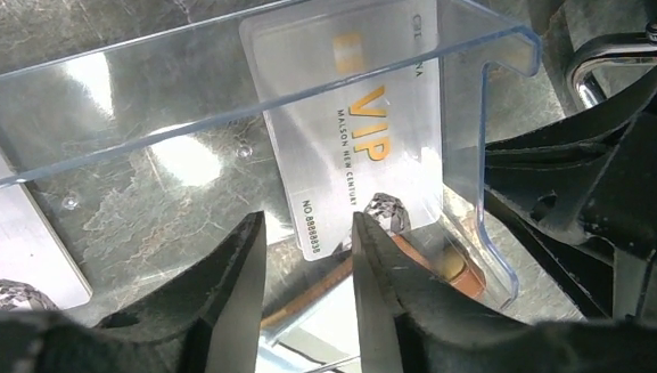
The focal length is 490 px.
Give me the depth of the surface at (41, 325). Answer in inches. 1.3 in
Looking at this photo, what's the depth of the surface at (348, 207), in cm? 17.5 cm
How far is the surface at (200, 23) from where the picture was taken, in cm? 14.3 cm
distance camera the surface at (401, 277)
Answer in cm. 9.5 cm
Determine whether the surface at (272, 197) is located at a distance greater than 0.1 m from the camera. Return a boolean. True
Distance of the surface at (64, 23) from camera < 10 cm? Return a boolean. False
